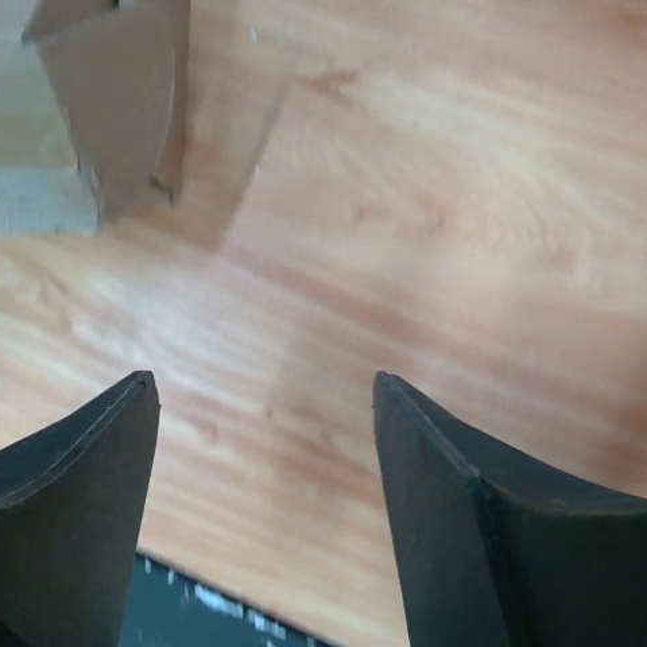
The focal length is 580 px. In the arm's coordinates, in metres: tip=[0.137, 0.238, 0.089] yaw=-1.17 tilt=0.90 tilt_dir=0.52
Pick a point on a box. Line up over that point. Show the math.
Box: pixel (6, 131)
Where the gripper would land: (286, 368)
Gap right in the picture ≈ -0.060 m
Gap up in the picture ≈ 0.068 m
Picture right, in the arm's axes = (cos(yaw), sin(yaw)) = (cos(-1.17), sin(-1.17)) = (0.390, -0.921)
Picture up, in the arm's axes = (-sin(yaw), cos(yaw)) = (0.921, 0.390)
Move = gap right × picture right + gap up × picture up = -0.060 × (0.390, -0.921) + 0.068 × (0.921, 0.390) = (0.039, 0.082) m
New position = tip + move = (0.137, 0.238) + (0.039, 0.082) = (0.176, 0.320) m
Length of the move = √(0.039² + 0.082²) = 0.091 m
Lined up before the move (within 0.02 m)? 0.091 ≥ 0.02, so no
